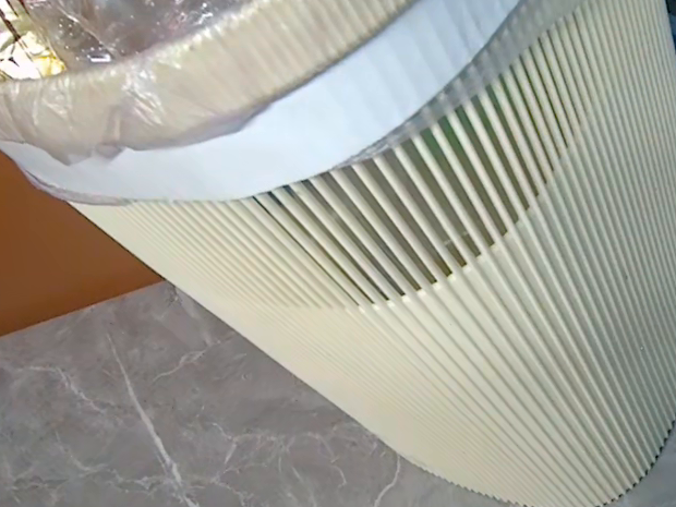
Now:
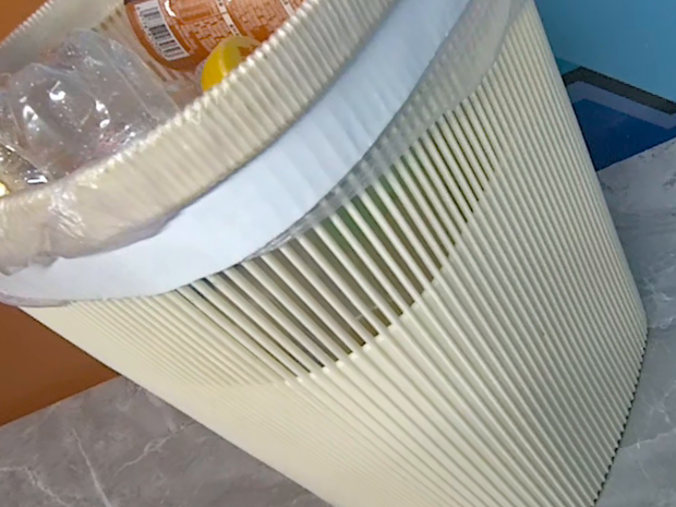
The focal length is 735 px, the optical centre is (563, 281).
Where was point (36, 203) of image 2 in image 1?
[108, 81]
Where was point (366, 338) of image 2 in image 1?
[453, 267]
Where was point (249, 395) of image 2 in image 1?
[317, 319]
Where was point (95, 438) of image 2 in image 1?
[129, 345]
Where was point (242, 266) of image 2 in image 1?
[330, 176]
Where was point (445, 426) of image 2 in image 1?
[521, 369]
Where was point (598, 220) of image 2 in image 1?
out of view
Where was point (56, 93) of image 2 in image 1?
out of view
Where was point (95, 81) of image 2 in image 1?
out of view
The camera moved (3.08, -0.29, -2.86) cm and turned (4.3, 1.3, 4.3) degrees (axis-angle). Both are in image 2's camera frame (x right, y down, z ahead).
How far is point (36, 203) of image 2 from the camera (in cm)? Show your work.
Match in image 1: (108, 81)
Lens distortion: small, but non-square pixels can throw off triangulation
Depth by eye: about 20.1 cm
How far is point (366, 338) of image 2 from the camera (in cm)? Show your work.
Match in image 1: (453, 267)
Lens distortion: small
Corrected for the turn = (453, 267) rotated by (-4.3, -1.3, -4.3) degrees = (437, 331)
Shift in x = 437 - 366 = 71 px
Pixels from centre = 437 - 563 = -126 px
Depth = (focal length * move right - pixels from centre * move ahead) / shift = (735 * 3.08 - (-126) * (-2.86)) / 71 = (2263.8 - 360.36) / 71 = 1903.44 / 71 = 26.8 cm
